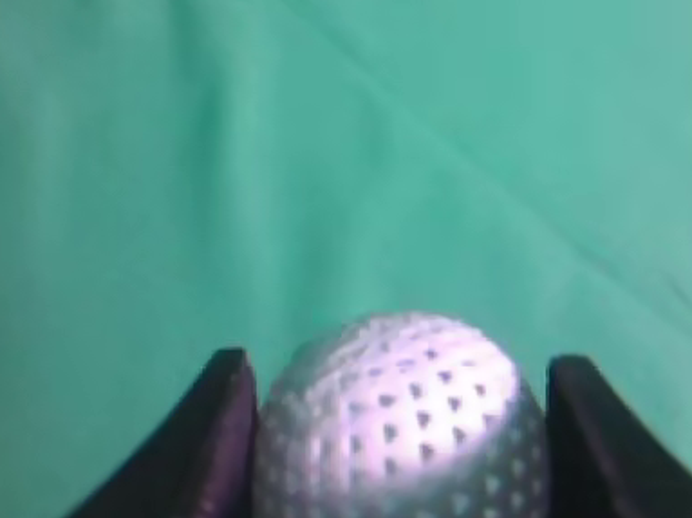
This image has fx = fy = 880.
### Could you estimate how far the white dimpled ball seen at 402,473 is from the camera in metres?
0.102

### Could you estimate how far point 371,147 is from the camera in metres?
0.302

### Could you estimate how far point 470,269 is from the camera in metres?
0.300

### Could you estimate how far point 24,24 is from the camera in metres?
0.311

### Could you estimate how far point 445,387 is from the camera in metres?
0.106

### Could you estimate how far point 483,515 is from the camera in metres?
0.102

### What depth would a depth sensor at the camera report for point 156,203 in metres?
0.309

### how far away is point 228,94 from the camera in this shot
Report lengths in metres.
0.306

